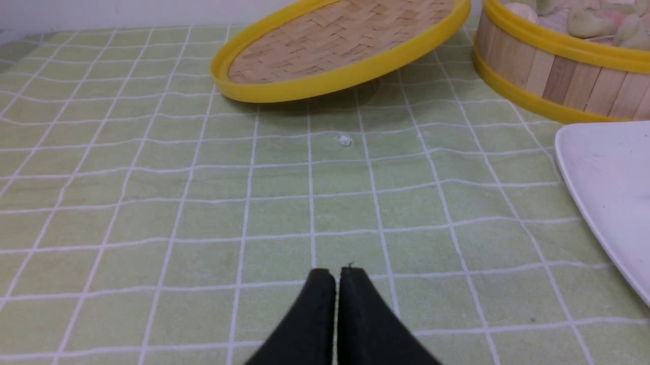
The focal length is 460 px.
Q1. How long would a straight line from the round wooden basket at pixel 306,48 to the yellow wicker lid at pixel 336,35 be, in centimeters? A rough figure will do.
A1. 4 centimeters

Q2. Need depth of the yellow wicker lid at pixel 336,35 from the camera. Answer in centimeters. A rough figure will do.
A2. 51 centimeters

